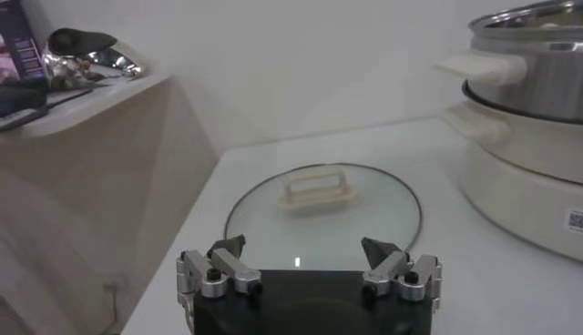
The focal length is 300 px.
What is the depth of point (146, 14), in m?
0.616
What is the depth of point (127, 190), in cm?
83.0
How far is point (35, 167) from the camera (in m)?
0.811
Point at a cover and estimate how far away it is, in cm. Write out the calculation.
Position in the image: (323, 214)
Edges: (229, 214), (422, 217)
Apparent span = √((422 − 229)² + (217 − 214)²) = 193 px
Physical span ≈ 28.9 cm
Depth = focal length × physical span / apparent span = 300 × 28.9 / 193 = 44.9 cm
